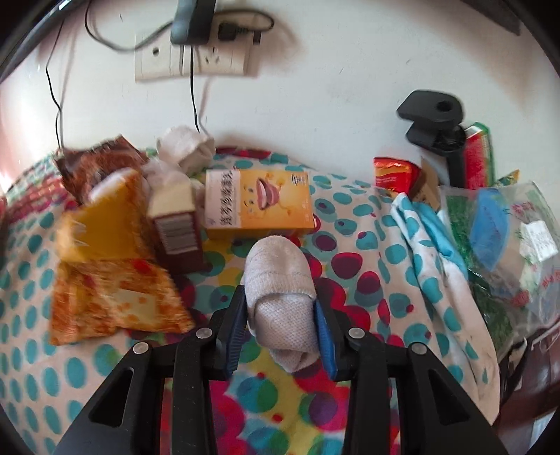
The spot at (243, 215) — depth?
15.9 centimeters
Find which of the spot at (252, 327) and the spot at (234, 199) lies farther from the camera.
The spot at (234, 199)
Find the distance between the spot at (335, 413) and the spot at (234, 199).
16.7 centimeters
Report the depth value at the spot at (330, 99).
21.9 centimeters
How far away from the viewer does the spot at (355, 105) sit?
21.8 centimeters
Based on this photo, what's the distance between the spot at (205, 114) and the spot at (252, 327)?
27.0 centimeters
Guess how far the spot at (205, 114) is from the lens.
24.6 centimeters
